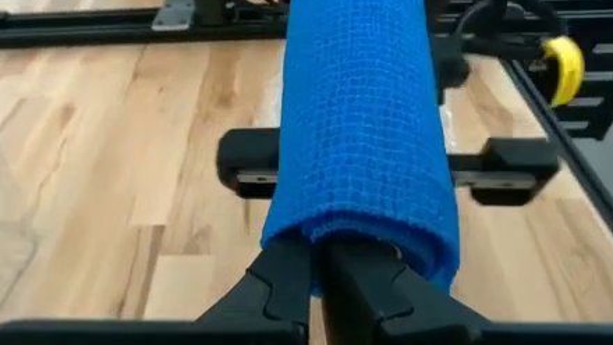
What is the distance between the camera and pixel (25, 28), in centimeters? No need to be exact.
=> That's 64 cm.
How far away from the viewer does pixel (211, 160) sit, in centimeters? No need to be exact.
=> I'd estimate 44 cm.
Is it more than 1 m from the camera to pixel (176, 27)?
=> Nope.
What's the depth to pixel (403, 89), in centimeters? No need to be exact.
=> 11 cm, roughly.
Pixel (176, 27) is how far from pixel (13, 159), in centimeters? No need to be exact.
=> It's about 28 cm.
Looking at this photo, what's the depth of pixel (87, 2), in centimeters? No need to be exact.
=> It's about 70 cm away.
